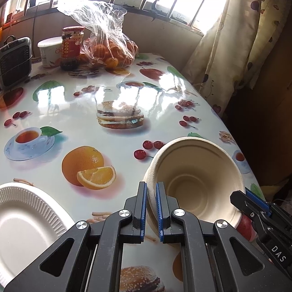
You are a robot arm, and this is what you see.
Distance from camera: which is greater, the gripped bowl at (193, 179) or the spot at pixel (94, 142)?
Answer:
the spot at pixel (94, 142)
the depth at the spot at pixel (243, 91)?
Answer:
29.7 inches
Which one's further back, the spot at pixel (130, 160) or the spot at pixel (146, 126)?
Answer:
the spot at pixel (146, 126)
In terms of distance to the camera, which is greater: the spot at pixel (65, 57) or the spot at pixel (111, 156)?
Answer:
the spot at pixel (65, 57)
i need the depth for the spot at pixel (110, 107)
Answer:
10.5 inches
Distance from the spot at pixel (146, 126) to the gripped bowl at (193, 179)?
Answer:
5.3 inches
